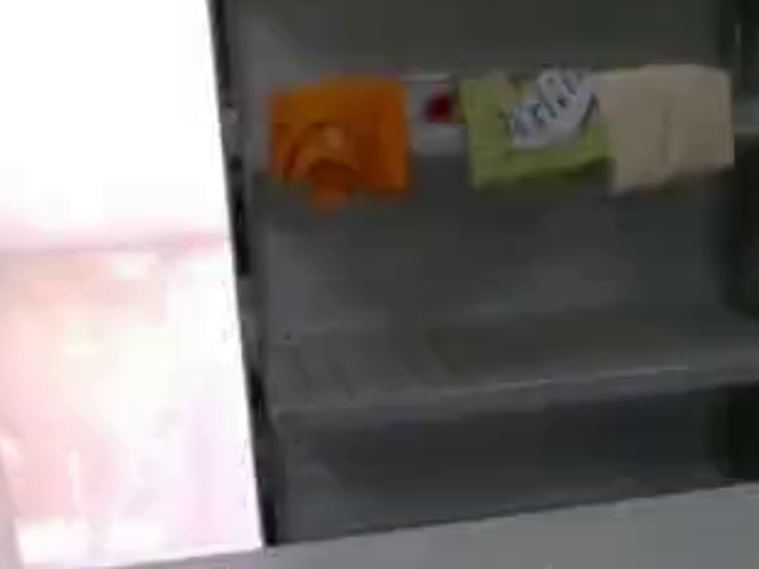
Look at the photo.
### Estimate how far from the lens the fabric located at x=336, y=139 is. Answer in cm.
104.0 cm.

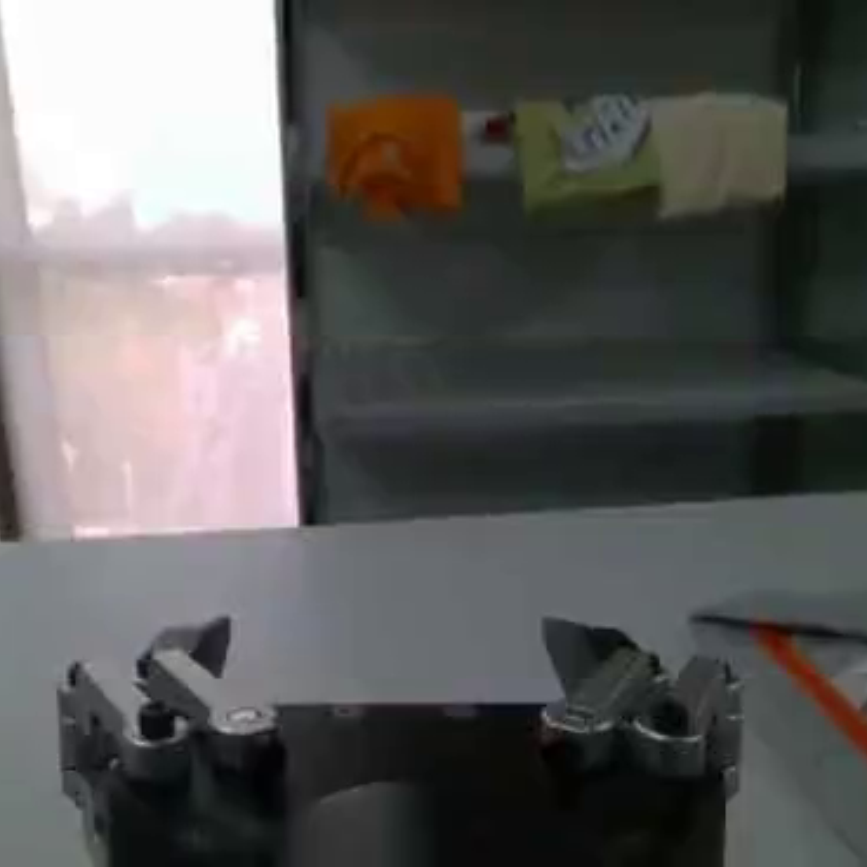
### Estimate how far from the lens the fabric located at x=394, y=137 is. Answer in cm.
103.1 cm.

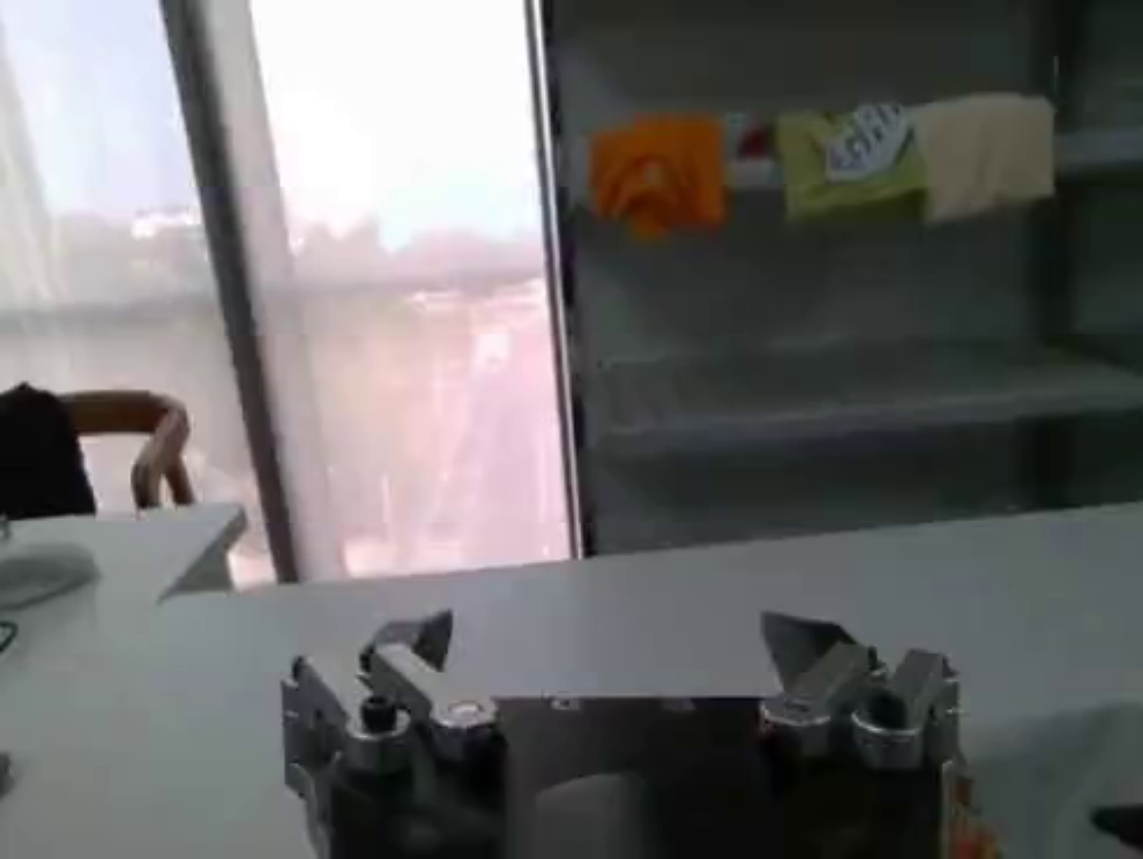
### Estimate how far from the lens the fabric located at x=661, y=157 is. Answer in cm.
102.9 cm.

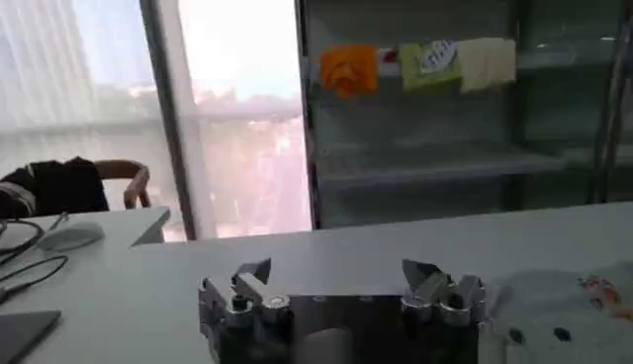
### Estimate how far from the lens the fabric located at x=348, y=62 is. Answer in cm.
102.7 cm.

